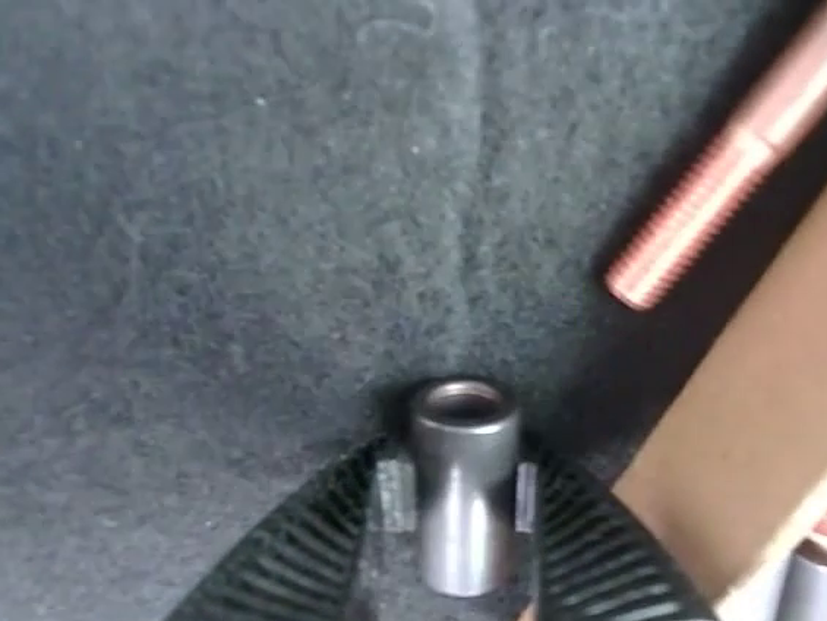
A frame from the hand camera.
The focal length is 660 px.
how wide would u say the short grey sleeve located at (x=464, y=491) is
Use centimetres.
Approximately 1.8 cm
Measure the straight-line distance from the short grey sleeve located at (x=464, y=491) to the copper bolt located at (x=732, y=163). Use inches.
Approximately 3.0 in
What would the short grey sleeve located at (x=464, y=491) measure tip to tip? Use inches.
Approximately 1.7 in
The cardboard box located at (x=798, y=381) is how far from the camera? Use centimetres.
Approximately 11.5 cm
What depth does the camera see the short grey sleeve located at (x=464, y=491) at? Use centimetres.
Approximately 12.1 cm
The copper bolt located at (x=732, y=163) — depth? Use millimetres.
Approximately 118 mm
